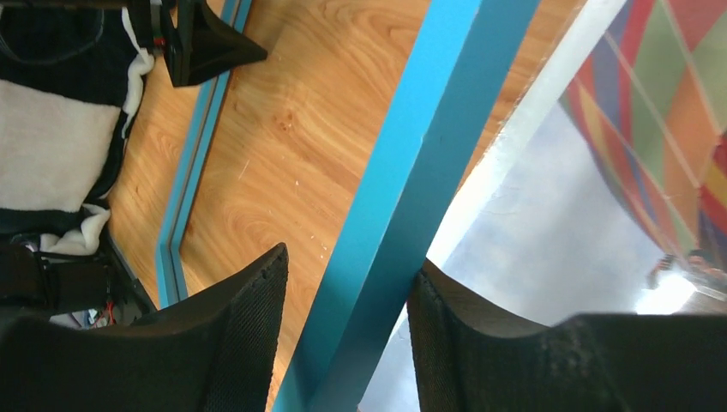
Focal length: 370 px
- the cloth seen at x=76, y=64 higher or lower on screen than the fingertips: higher
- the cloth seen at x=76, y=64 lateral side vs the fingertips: left
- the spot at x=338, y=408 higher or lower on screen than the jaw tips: lower
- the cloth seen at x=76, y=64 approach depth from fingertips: 30.1 cm
